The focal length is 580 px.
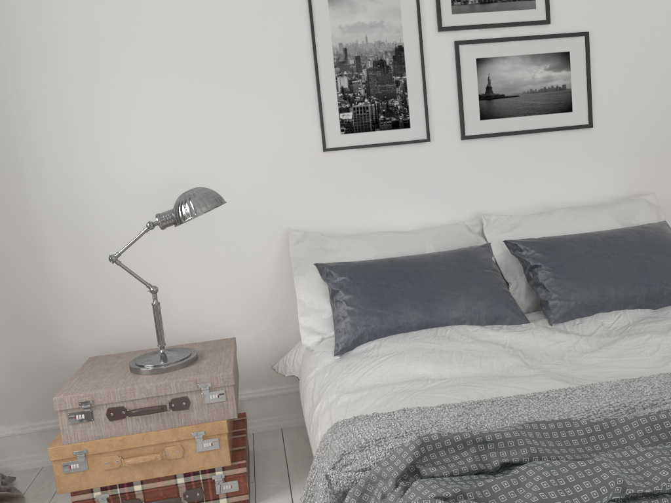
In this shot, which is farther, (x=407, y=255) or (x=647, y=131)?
(x=647, y=131)

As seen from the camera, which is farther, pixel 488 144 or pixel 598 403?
pixel 488 144

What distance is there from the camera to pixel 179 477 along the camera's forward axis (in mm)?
2203

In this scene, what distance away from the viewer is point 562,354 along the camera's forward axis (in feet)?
6.93

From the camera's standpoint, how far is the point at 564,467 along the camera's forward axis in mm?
1180

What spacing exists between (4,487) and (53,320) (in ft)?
2.46

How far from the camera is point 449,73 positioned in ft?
9.55

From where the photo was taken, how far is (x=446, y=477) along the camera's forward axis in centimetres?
125

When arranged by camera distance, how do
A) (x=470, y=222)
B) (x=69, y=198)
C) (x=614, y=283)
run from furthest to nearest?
(x=470, y=222) → (x=69, y=198) → (x=614, y=283)

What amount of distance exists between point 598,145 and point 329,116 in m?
1.45

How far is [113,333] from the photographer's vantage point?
280cm

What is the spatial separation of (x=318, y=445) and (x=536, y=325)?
40.9 inches

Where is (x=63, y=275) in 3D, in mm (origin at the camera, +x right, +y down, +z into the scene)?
(-1279, 113, 2737)

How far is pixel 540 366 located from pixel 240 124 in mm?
1722

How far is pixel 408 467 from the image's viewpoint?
1279 mm

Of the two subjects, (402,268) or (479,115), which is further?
(479,115)

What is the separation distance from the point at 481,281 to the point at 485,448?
1.17 metres

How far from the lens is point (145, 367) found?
7.42 feet

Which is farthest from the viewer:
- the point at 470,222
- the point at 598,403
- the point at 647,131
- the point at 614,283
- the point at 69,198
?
the point at 647,131

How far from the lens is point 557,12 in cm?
296

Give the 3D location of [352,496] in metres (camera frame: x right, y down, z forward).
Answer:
(0.04, 0.55, 1.30)

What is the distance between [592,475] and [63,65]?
2.62 meters

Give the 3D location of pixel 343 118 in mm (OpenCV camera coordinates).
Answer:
(40, -653, 2848)
